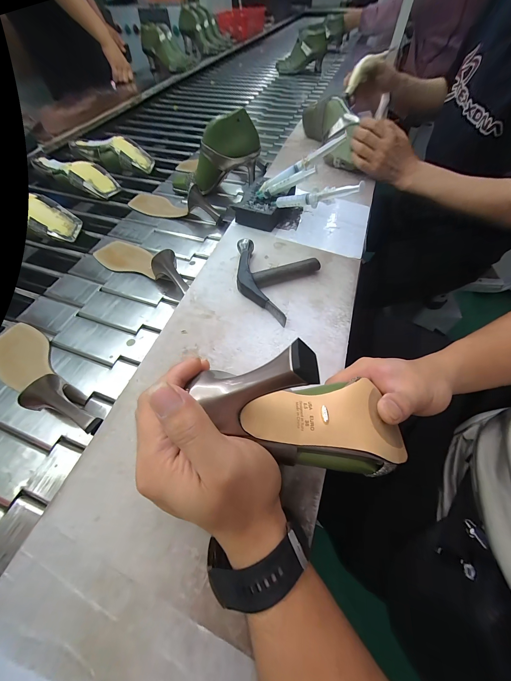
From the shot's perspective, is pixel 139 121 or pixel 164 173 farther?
pixel 139 121

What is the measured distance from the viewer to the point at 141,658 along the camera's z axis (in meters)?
0.18

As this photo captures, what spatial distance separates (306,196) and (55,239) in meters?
0.53

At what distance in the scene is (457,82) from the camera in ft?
1.89

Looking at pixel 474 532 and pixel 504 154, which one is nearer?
pixel 474 532

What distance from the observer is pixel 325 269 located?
40.8 centimetres

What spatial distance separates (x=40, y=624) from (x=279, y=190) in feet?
1.95

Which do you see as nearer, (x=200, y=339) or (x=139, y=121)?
(x=200, y=339)

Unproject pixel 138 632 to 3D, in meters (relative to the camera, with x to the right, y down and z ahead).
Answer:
(-0.090, 0.226, 0.190)

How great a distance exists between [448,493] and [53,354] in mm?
586

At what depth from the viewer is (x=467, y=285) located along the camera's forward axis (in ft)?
2.46

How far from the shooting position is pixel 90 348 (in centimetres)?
39.8

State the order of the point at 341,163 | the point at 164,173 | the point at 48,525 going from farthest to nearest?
the point at 164,173, the point at 341,163, the point at 48,525

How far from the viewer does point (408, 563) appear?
0.27m

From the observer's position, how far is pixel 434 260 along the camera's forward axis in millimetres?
669

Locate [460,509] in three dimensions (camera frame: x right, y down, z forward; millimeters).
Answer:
(228, 189, 274)

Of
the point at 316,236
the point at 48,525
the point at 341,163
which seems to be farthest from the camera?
the point at 341,163

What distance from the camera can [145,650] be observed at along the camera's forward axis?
0.18 metres

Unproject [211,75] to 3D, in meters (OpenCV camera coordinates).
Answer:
(-0.251, -1.502, 1.394)

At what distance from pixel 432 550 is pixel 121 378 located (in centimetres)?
44.0

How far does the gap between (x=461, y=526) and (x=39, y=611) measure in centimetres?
39.8

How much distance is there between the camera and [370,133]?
510mm

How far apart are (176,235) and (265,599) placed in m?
0.59
